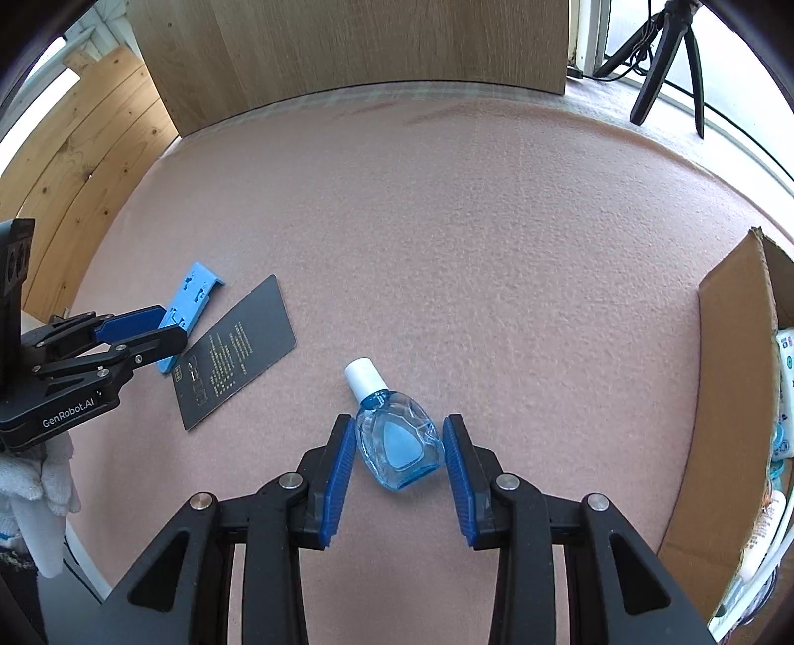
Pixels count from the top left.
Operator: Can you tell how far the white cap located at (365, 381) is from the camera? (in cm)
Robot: Close to 12.7 cm.
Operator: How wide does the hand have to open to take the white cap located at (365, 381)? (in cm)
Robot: My estimate is 1.3 cm.
